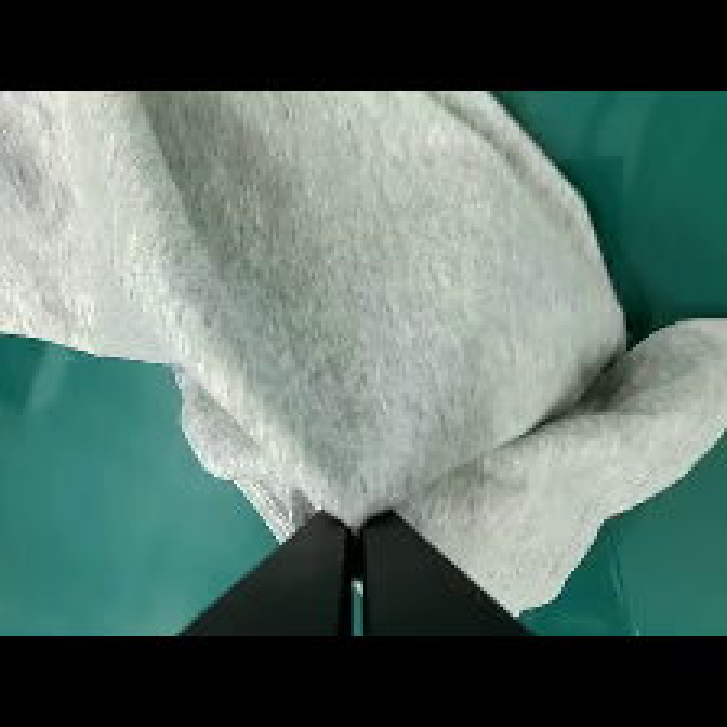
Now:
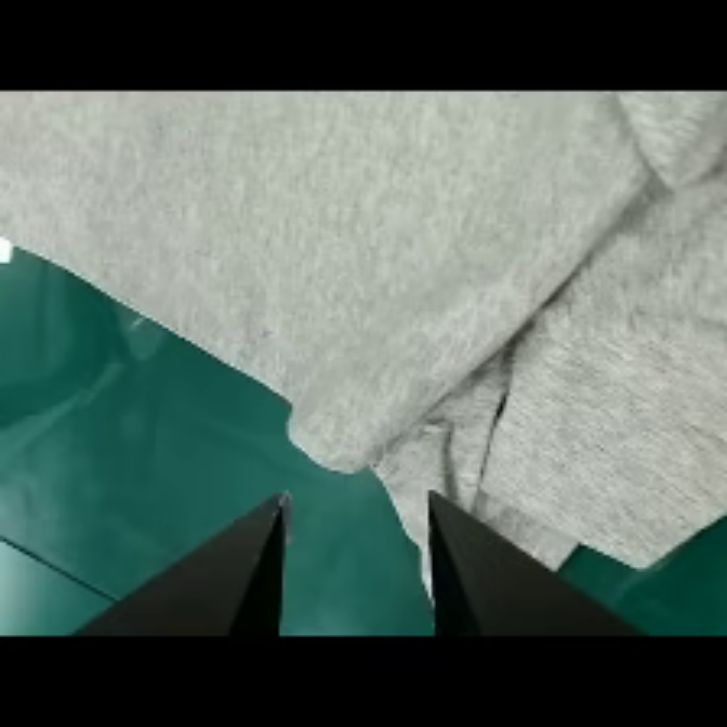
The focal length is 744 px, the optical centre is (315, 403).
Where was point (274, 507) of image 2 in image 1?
on the gripper
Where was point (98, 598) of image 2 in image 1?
out of view
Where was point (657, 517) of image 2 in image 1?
out of view
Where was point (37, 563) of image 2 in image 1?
out of view
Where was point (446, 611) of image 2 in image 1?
on the gripper
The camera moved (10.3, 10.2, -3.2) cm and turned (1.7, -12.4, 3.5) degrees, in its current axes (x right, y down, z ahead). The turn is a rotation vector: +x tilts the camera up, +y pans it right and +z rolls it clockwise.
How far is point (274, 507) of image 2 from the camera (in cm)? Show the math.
In image 1: it moves with the camera, so can't triangulate
Depth by eye: about 15.7 cm
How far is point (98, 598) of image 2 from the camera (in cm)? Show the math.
In image 1: out of view, so can't triangulate
Depth by eye: about 45.4 cm
